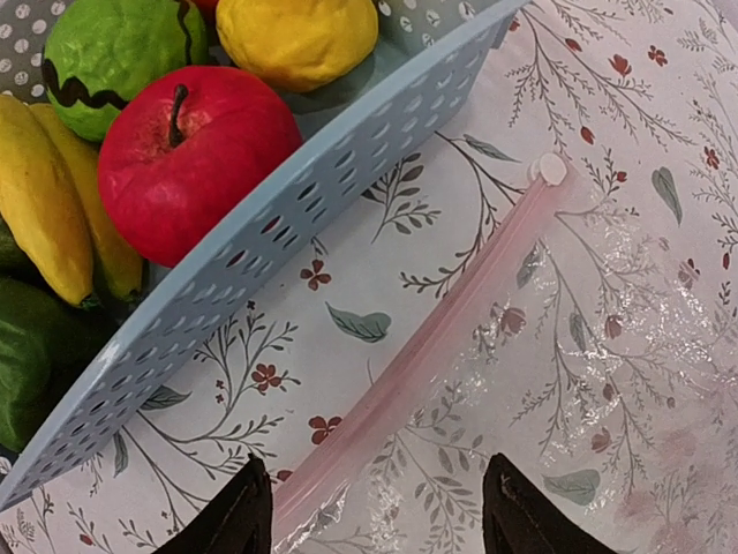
Q1. Is the apple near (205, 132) in the direction the gripper goes when it moves left in the camera image?
A1. yes

Q2. To get closer to the apple, which way should the gripper slide sideways in the camera's view, right or left?
A2. left

